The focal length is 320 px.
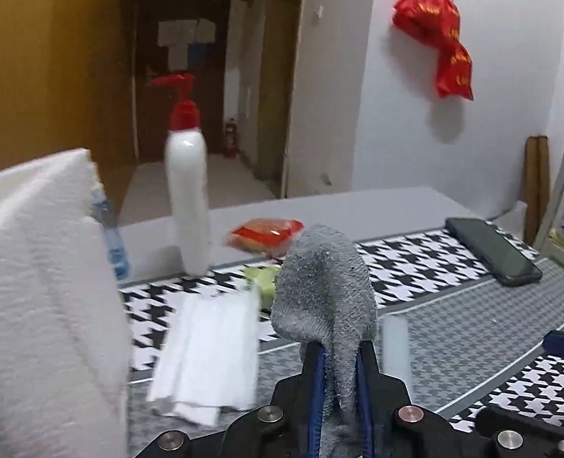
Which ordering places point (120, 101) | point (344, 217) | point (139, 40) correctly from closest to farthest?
1. point (344, 217)
2. point (120, 101)
3. point (139, 40)

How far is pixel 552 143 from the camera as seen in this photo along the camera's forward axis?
1670mm

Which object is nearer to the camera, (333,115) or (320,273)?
(320,273)

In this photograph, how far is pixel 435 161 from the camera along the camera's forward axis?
151.0cm

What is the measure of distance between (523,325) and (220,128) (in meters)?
3.785

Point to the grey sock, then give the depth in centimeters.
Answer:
[328, 294], 11.6 centimeters

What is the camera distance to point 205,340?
0.238 m

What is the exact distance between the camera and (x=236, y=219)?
0.452 metres

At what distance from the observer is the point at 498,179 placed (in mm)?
1731

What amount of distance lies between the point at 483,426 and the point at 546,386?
15.8 cm

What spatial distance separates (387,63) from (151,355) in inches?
53.73

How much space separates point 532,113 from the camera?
62.10 inches

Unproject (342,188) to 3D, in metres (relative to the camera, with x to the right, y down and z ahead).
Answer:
(0.280, -0.193, 1.511)

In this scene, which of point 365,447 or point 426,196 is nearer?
point 365,447

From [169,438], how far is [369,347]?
73 millimetres

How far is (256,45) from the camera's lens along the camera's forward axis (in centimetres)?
263.9

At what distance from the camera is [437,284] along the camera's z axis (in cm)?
31.8

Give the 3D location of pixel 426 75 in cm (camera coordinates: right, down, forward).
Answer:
(62.5, -73.3, 126.7)
